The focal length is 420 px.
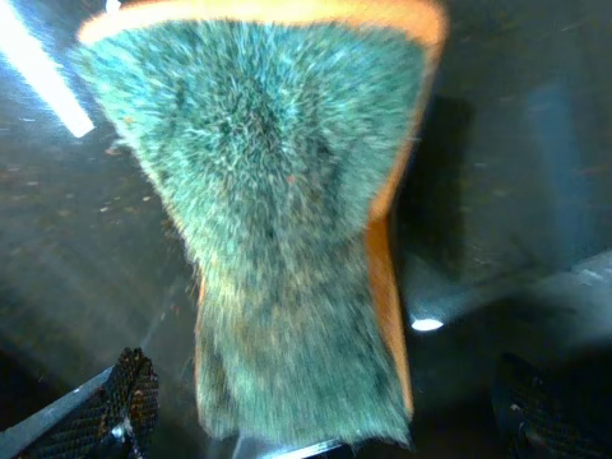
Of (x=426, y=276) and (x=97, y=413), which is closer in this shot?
(x=97, y=413)

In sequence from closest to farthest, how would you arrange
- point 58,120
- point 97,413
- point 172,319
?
point 97,413, point 58,120, point 172,319

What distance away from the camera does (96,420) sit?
7.4 centimetres

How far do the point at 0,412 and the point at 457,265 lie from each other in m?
0.140

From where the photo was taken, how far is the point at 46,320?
4.97 inches

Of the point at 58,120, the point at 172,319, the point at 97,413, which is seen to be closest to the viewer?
the point at 97,413

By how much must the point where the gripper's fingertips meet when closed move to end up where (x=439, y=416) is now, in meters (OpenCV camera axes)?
(0.041, 0.028, 0.040)

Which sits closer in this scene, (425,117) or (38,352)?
(425,117)

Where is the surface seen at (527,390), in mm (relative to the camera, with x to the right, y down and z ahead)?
(43, 31, 78)

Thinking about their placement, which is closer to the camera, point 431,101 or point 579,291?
point 431,101

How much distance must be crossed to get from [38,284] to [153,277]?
3.4 cm

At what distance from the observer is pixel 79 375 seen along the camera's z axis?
0.453ft

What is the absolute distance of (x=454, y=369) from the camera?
125 millimetres

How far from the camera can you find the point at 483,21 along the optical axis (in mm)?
79

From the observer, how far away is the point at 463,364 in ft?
0.405

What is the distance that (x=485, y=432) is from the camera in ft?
0.416

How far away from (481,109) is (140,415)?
9.8 cm

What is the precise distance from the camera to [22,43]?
0.286 feet

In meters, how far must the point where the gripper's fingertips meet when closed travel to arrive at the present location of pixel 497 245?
0.055

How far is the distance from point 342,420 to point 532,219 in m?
0.065

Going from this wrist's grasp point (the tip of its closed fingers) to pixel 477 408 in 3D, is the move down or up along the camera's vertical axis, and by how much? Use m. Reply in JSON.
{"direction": "down", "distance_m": 0.025}

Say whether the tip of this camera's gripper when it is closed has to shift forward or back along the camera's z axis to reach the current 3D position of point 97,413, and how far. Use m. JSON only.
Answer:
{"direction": "back", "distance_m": 0.020}

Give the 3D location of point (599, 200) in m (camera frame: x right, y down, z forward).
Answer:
(0.070, -0.007, 0.095)

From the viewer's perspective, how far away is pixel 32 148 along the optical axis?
0.324 ft

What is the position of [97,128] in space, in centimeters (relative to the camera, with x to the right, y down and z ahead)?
(-4.7, -2.3, 9.5)

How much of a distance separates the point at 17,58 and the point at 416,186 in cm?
9.0

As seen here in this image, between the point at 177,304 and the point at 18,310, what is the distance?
4.8 cm
